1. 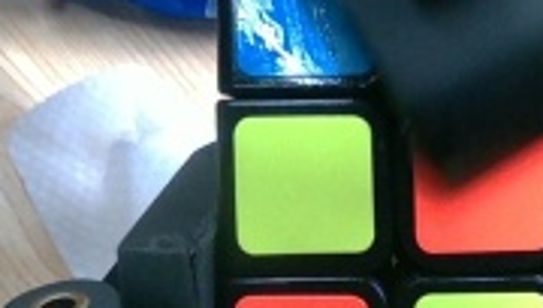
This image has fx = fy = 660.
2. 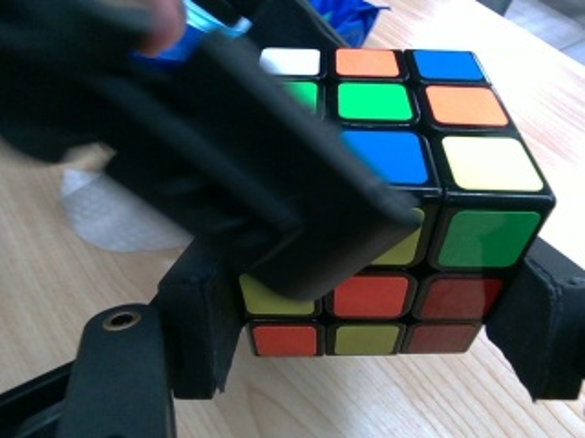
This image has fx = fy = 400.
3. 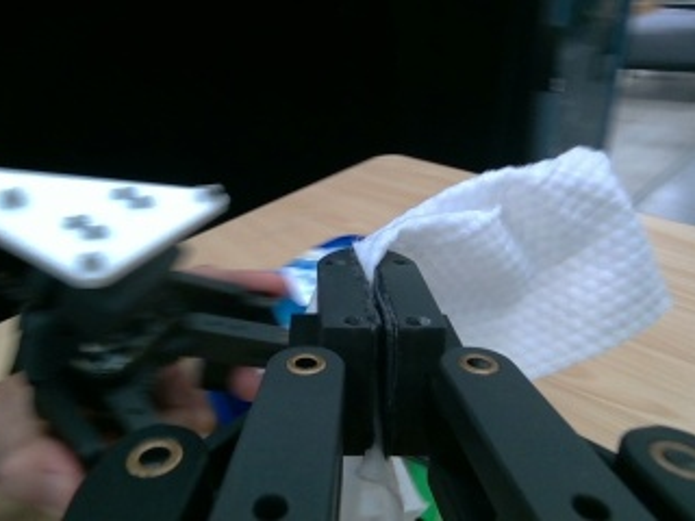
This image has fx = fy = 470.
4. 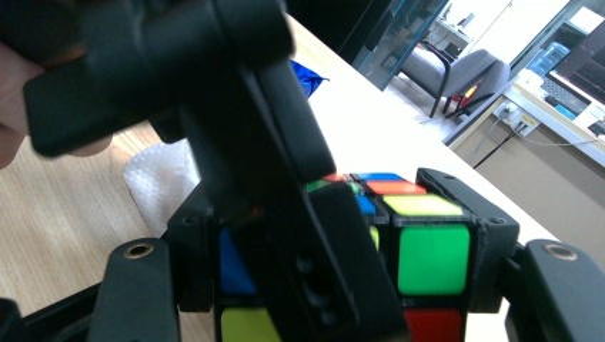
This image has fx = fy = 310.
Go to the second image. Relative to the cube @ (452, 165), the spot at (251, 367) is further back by 8.6 centimeters.
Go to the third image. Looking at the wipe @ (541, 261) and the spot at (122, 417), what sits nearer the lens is the wipe @ (541, 261).
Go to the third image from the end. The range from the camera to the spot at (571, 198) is 24.9 centimeters.
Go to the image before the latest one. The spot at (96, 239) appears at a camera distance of 13.9 centimeters.
